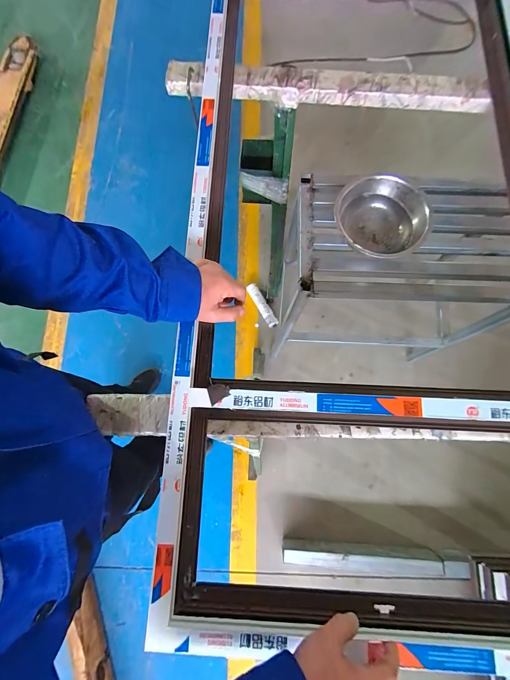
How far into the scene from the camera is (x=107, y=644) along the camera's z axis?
109.8 centimetres

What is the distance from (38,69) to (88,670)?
9.219ft

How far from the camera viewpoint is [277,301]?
1360 mm

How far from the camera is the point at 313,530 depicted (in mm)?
1188

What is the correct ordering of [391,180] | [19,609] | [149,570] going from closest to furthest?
[19,609] < [391,180] < [149,570]

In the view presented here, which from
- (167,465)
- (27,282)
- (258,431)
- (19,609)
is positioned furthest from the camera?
(258,431)

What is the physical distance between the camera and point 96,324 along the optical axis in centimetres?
135.9

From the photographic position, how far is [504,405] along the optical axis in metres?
0.444

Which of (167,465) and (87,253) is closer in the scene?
(87,253)

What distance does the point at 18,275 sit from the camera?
315mm

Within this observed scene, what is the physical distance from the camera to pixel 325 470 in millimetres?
1230

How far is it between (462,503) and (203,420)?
4.108ft

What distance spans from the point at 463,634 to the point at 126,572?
46.67 inches

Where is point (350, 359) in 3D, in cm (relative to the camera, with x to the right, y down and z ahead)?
(43.7, 9.0, 136.8)

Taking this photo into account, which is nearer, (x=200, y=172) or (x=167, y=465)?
(x=167, y=465)

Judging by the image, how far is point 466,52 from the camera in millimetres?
1723

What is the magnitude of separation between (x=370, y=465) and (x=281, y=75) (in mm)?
1317

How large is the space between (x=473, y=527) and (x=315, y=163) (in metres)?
1.882

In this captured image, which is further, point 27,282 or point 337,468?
point 337,468

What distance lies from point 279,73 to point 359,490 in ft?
4.491

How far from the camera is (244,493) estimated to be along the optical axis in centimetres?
120.5

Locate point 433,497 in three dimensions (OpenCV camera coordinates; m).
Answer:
(0.708, 0.624, 1.184)

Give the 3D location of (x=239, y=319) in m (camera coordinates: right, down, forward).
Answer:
(-0.074, -0.097, 1.392)
